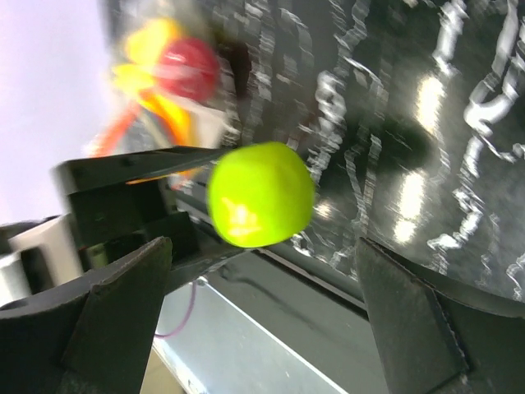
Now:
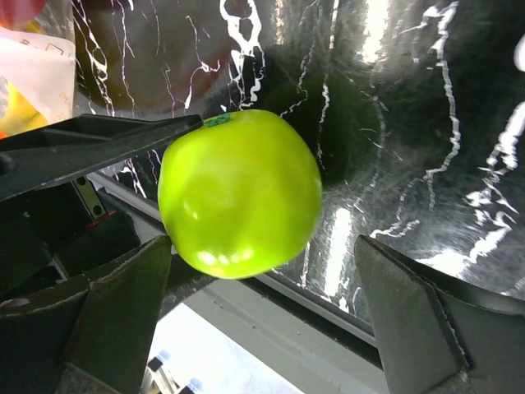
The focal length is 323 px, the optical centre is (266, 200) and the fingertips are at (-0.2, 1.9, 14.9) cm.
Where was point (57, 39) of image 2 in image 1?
[219, 111]
